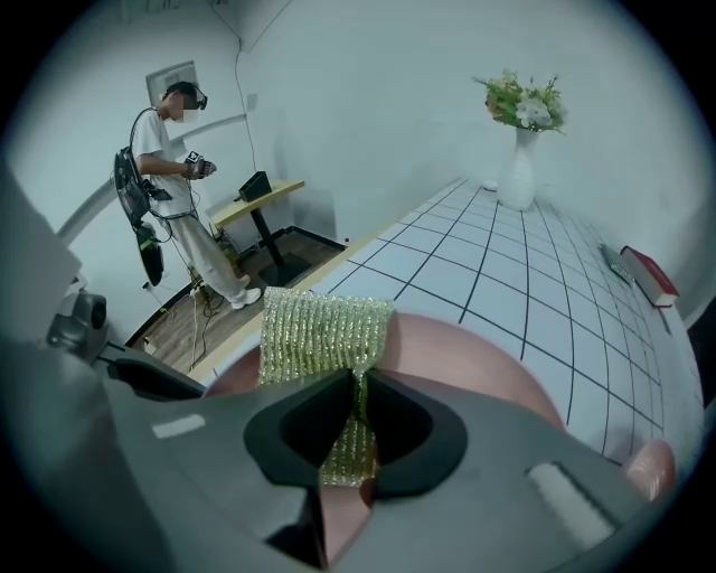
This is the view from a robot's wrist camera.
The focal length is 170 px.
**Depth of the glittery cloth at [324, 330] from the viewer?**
11.5 cm.

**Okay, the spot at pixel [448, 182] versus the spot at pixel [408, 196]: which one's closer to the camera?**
The spot at pixel [448, 182].

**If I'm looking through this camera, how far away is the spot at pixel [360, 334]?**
11.3 cm.

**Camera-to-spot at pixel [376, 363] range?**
10.7 cm.

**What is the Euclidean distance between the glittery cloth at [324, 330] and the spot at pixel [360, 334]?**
2.5 cm.

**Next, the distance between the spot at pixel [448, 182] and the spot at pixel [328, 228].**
109.2 cm.

